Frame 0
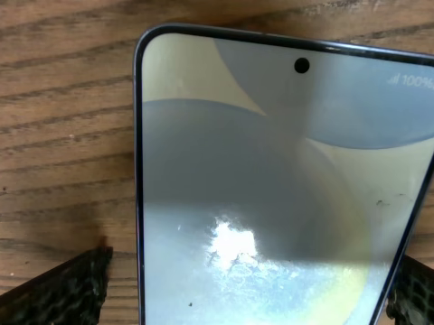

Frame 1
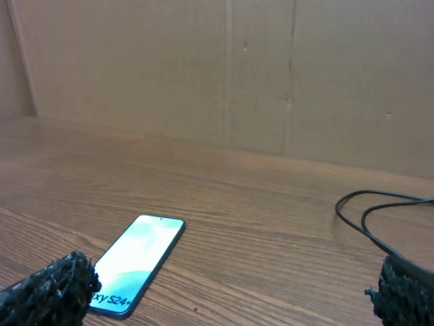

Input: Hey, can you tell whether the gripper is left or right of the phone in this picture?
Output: right
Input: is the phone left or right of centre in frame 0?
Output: right
